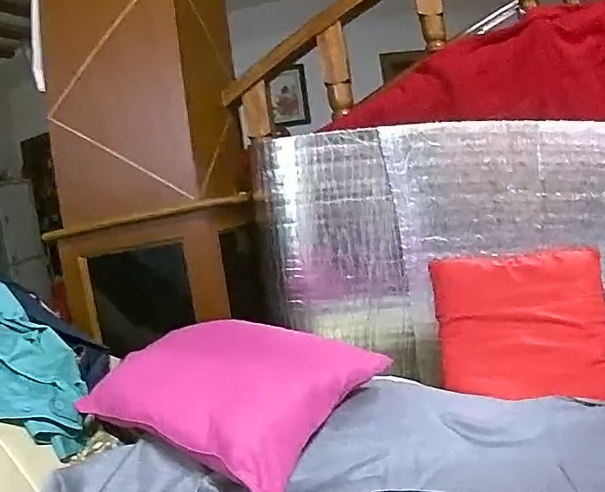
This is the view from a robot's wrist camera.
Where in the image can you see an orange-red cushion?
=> (524,324)
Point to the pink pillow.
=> (231,398)
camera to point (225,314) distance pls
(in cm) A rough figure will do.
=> I'd estimate 118 centimetres.
